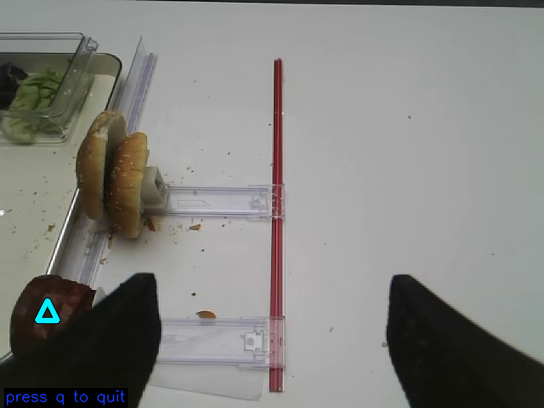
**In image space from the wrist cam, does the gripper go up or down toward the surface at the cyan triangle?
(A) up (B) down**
(B)

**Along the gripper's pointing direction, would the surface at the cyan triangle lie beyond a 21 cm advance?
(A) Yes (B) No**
(B)

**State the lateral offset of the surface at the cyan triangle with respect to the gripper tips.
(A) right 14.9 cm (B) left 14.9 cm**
(B)

